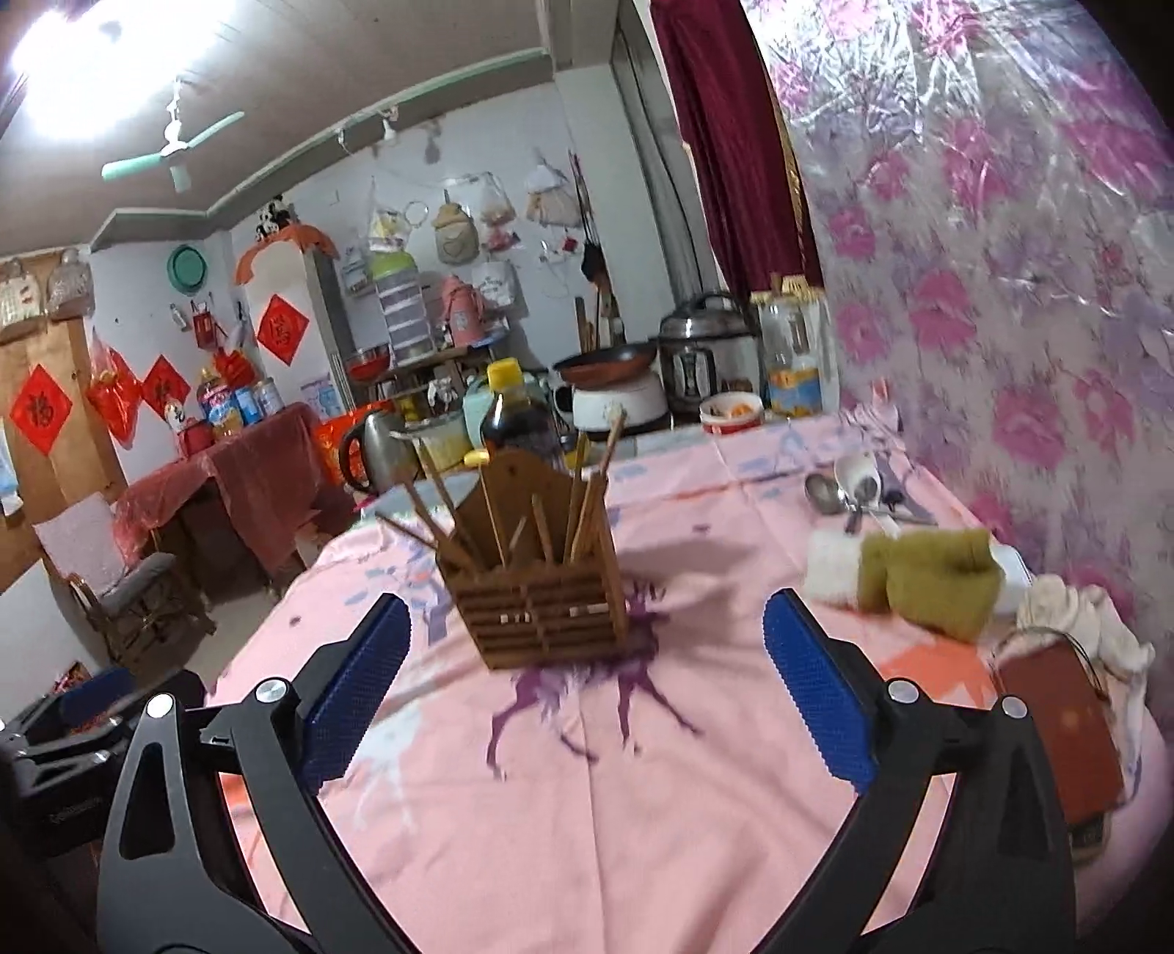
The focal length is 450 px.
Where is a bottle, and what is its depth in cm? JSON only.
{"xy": [519, 419], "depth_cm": 42.1}
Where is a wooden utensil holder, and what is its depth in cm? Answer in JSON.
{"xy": [532, 610], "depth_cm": 37.6}
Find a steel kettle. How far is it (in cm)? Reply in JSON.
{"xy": [389, 459], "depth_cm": 108.1}
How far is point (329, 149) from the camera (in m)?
1.833
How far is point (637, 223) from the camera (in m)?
2.099
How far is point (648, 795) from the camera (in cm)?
24.9
